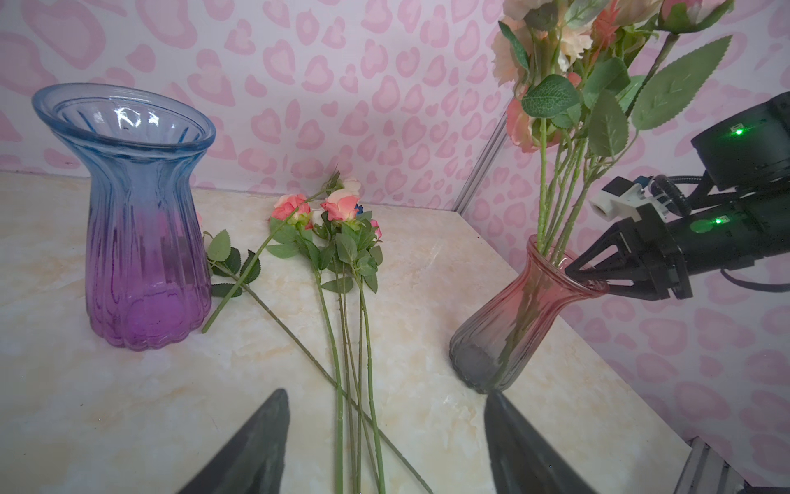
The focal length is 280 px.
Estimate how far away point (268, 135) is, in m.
0.559
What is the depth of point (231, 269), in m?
0.392
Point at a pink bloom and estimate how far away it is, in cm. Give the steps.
Position in the image: (341, 201)
Edge pixels: (321, 204), (356, 205)
Size in pixels = √((356 - 321)² + (205 - 204)²) = 35 px
Real size ≈ 6.5 cm
Depth = focal length · real size / size in pixels = 280 · 6.5 / 35 = 52.0 cm
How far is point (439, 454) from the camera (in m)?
0.326
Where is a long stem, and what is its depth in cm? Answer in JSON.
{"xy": [253, 258], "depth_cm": 40.0}
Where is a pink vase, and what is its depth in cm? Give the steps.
Position in the image: (495, 342)
Edge pixels: (463, 380), (575, 257)
Size in pixels = √((575 - 463)² + (380 - 257)²) = 166 px
Real size ≈ 22.4 cm
Depth = focal length · real size / size in pixels = 280 · 22.4 / 166 = 37.8 cm
